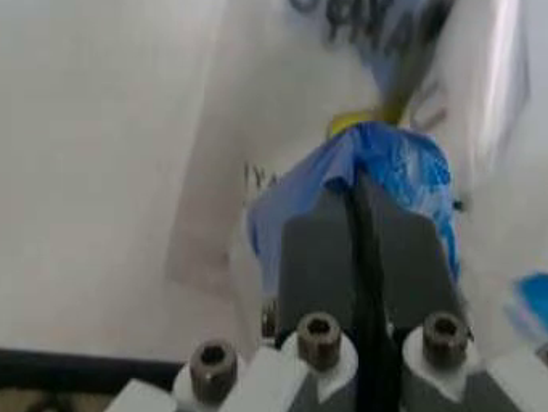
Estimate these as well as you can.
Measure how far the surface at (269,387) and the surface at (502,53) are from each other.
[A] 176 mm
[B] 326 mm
B
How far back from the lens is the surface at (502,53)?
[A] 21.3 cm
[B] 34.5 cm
B
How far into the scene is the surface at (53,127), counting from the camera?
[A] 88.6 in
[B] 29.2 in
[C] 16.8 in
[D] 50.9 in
C
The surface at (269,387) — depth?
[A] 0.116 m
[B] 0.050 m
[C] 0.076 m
C
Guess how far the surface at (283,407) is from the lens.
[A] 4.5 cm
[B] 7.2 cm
B
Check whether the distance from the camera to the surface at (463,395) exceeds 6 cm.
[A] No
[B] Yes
B
